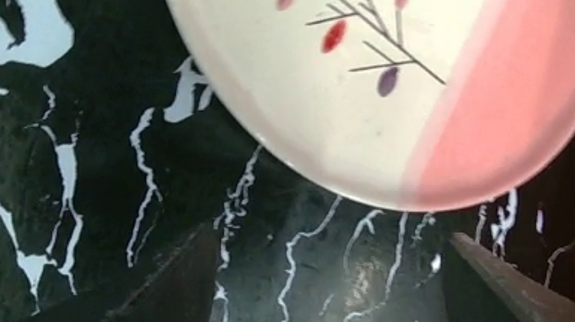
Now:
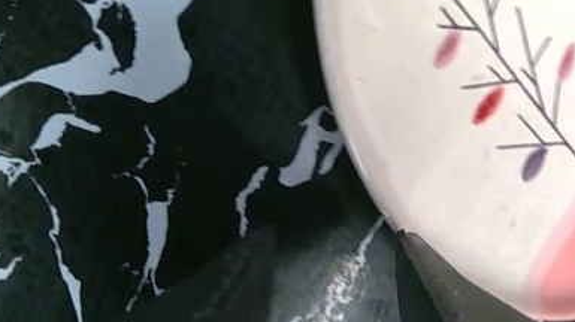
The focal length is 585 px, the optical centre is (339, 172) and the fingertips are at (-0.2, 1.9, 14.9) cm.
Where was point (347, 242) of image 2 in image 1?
[233, 164]
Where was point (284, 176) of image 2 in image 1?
[168, 115]
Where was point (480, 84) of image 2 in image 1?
[322, 19]
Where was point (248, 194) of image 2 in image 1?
[140, 132]
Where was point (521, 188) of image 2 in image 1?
[381, 103]
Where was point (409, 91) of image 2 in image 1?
[259, 33]
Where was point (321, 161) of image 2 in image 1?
[199, 100]
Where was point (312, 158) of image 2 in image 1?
[191, 98]
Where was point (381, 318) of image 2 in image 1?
[279, 226]
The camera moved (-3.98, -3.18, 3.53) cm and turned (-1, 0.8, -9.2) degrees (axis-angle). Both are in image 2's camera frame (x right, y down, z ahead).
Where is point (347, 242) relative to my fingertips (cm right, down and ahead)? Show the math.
Same point in image 1: (233, 164)
Lens distortion: small
Corrected for the turn = (233, 164) rotated by (1, -0.8, 9.2) degrees = (228, 136)
Parallax in x = 228 - 347 = -119 px
Pixels from centre = 228 - 339 = -111 px
Depth = (focal length * move right - pixels from centre * move ahead) / parallax = (585 * (-3.98) - (-111) * 3.53) / (-119) = (-2328.3 - (-391.83)) / (-119) = -1936.47 / (-119) = 16.3 cm
Right of the camera = (x - centre x) * depth / focal length = (347 - 339) * 16.3 / 585 = 0.2 cm
Down from the camera = (y - centre y) * depth / focal length = (242 - 172) * 16.3 / 585 = 2.0 cm
From the fingertips = (right, down, depth) - fingertips = (0.2, 2.0, 16.3) - (-0.2, 1.9, 14.9) = (0.4, 0.1, 1.4) cm
Would the fingertips close on that exact spot? maybe
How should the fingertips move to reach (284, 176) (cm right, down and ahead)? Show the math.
Same point in image 1: (168, 115)
Lens distortion: small
Corrected for the turn = (168, 115) rotated by (1, -0.8, 9.2) degrees = (171, 77)
Parallax in x = 171 - 284 = -113 px
Pixels from centre = 171 - 339 = -168 px
Depth = (focal length * move right - pixels from centre * move ahead) / parallax = (585 * (-3.98) - (-168) * 3.53) / (-113) = (-2328.3 - (-593.04)) / (-113) = -1735.26 / (-113) = 15.4 cm
Right of the camera = (x - centre x) * depth / focal length = (284 - 339) * 15.4 / 585 = -1.4 cm
Down from the camera = (y - centre y) * depth / focal length = (176 - 172) * 15.4 / 585 = 0.1 cm
From the fingertips = (right, down, depth) - fingertips = (-1.4, 0.1, 15.4) - (-0.2, 1.9, 14.9) = (-1.2, -1.8, 0.5) cm
Would the fingertips close on that exact spot? no
